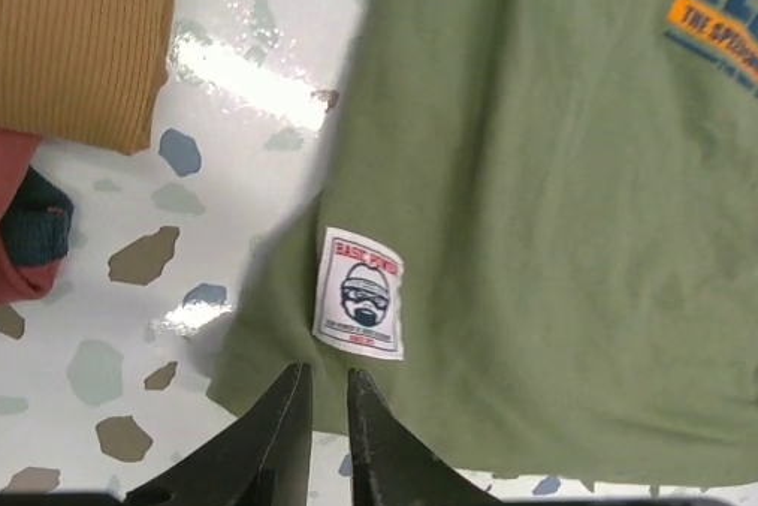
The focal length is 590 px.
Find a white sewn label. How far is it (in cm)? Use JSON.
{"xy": [359, 271], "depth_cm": 21.6}
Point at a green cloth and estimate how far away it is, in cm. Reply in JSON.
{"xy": [585, 117], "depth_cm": 24.4}
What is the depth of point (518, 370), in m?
0.260
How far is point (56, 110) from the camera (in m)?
0.139
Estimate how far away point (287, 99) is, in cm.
20.0
